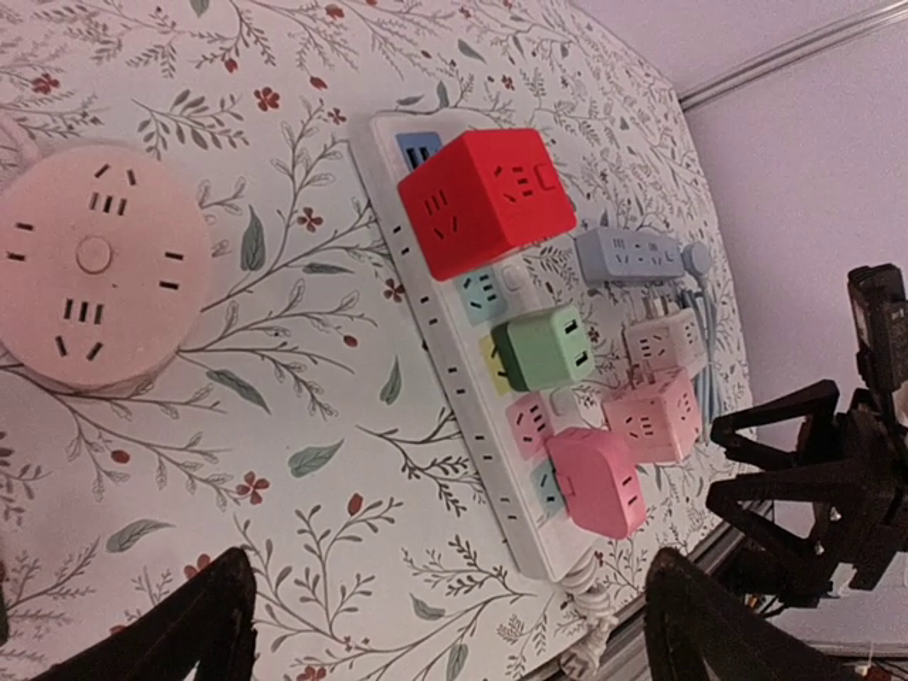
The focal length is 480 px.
- Should I tell a person facing the camera to turn to their left from the red cube adapter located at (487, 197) to find the round pink socket?
[A] yes
[B] no
- B
- If this photo were rotated a quarter turn clockwise, would the red cube adapter end up above or below the round pink socket?
[A] above
[B] below
- B
